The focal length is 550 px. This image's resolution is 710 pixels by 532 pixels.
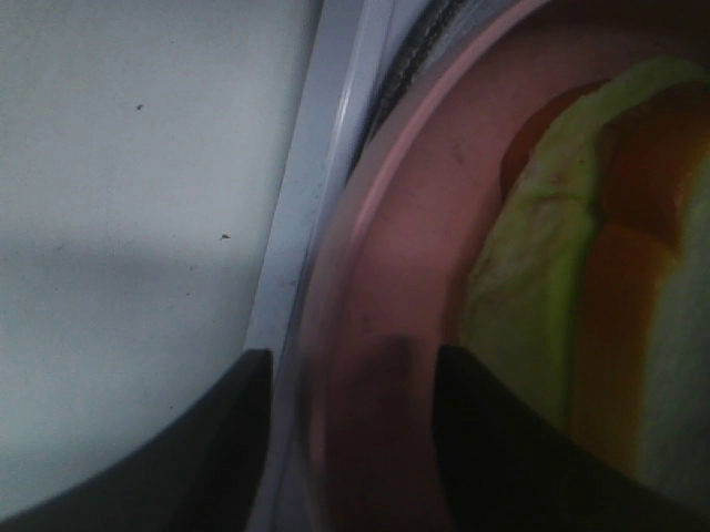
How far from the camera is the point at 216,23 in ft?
0.566

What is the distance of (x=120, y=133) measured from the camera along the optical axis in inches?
6.50

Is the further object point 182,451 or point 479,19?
point 479,19

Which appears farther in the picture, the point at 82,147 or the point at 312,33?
the point at 312,33

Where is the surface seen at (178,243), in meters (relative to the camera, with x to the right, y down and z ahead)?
(-0.057, -0.001, 0.179)

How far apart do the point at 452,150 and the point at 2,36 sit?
12.4 centimetres

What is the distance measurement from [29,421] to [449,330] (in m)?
0.128

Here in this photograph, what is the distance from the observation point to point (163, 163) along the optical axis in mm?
172

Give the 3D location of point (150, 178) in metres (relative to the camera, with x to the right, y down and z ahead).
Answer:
(-0.063, -0.020, 0.171)

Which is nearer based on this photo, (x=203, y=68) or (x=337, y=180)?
(x=337, y=180)

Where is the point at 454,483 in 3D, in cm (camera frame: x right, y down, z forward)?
(1.9, 4.5, 10.6)

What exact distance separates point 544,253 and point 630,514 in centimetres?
10.1

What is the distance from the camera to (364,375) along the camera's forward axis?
0.155 meters

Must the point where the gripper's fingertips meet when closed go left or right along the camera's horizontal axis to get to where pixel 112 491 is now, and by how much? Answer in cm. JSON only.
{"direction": "left", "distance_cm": 2.9}

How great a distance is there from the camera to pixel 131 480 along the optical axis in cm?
7.0

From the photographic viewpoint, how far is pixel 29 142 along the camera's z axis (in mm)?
154

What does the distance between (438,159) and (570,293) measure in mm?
53

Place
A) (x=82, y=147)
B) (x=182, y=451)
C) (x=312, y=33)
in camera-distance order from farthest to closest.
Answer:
(x=312, y=33), (x=82, y=147), (x=182, y=451)

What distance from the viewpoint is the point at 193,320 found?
0.185 m

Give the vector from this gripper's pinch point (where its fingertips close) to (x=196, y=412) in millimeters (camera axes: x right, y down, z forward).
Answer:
(-25, -5, -32)

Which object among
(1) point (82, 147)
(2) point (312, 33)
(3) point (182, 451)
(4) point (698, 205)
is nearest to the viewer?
(3) point (182, 451)

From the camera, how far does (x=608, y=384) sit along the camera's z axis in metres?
0.149

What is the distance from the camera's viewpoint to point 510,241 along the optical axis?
0.157 meters

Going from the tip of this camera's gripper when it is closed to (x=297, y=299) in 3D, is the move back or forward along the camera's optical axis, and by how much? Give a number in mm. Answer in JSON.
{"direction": "forward", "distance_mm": 31}

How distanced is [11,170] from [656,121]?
0.176m

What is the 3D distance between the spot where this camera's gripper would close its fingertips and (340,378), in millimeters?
30
